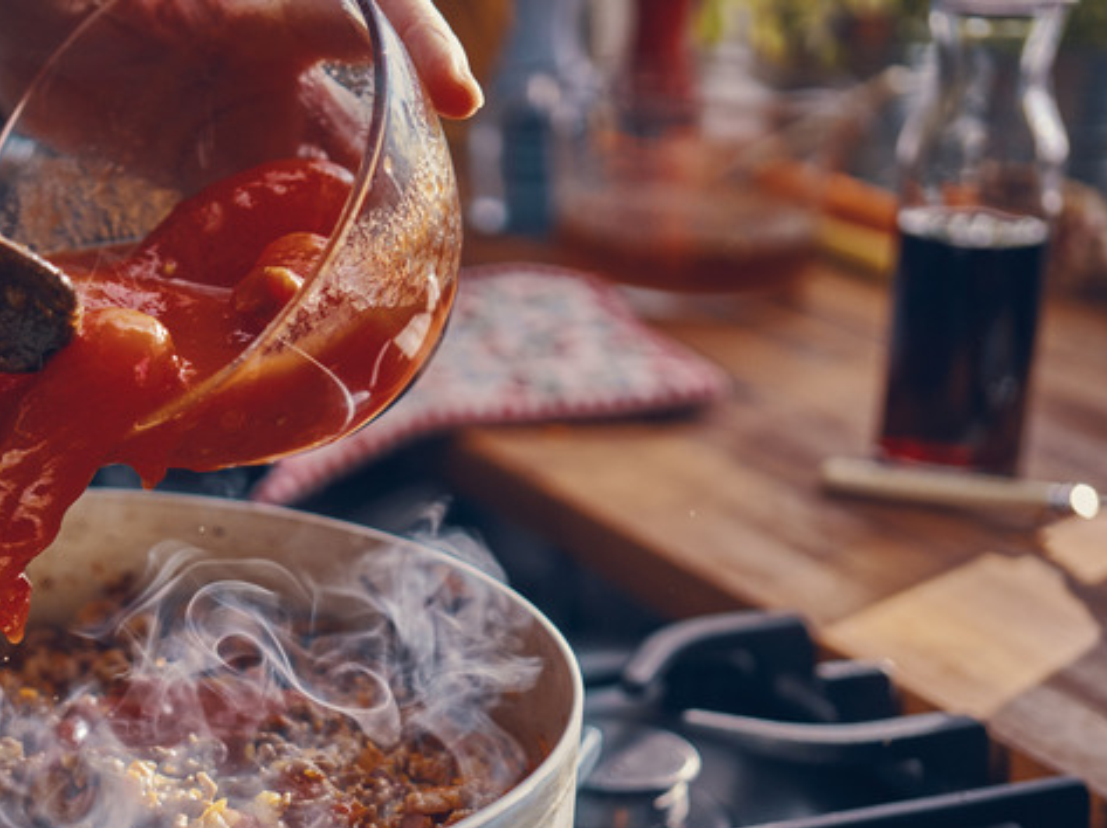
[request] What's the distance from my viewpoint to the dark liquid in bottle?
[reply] about 97.7 centimetres
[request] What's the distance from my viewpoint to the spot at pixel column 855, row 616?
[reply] about 89.5 centimetres
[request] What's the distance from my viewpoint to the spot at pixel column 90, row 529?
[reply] about 79.8 centimetres
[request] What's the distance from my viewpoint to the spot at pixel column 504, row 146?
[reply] about 141.9 centimetres
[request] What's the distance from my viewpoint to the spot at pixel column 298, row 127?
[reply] about 71.8 centimetres
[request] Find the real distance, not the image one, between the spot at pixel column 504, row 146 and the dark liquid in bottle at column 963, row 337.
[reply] about 48.8 centimetres
